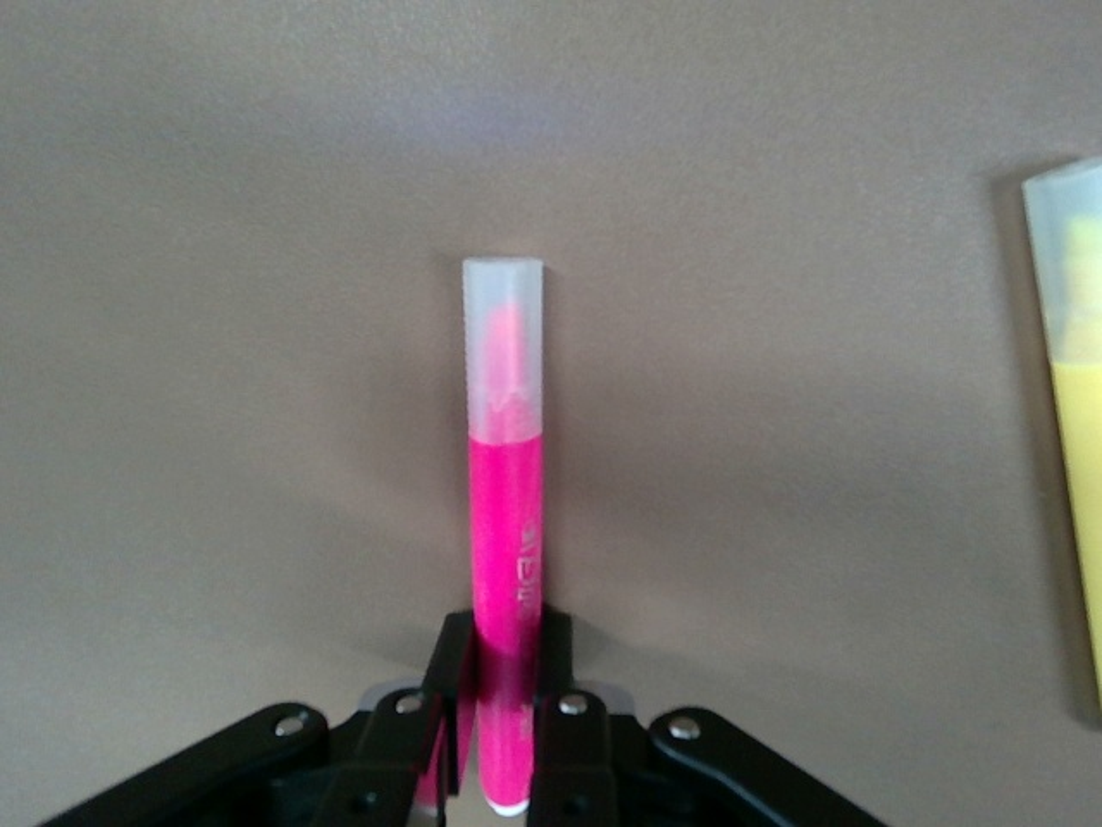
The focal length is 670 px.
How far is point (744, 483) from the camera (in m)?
0.142
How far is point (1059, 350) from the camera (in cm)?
12.4
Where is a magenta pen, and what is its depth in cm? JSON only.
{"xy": [505, 517], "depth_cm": 13.3}
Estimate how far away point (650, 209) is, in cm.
12.7
